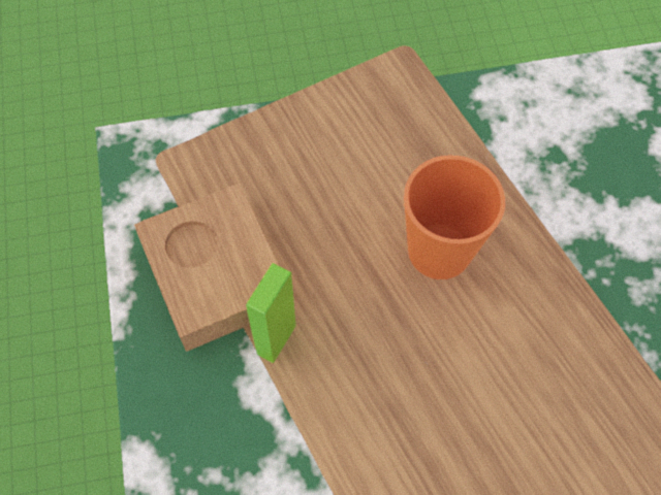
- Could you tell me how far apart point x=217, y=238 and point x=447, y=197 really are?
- Approximately 17 centimeters
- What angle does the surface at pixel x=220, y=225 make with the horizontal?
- Approximately 0 deg
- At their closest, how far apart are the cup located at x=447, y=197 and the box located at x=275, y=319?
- Approximately 9 centimeters
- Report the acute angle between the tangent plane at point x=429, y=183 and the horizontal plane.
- Approximately 83 deg
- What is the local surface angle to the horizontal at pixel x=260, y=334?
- Approximately 90 deg
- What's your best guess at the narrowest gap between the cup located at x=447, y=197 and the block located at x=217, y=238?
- Approximately 9 centimeters
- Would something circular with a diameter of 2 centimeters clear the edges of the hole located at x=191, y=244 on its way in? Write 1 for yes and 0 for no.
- 1
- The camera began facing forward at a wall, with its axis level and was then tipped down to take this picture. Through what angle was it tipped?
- Approximately 64 deg
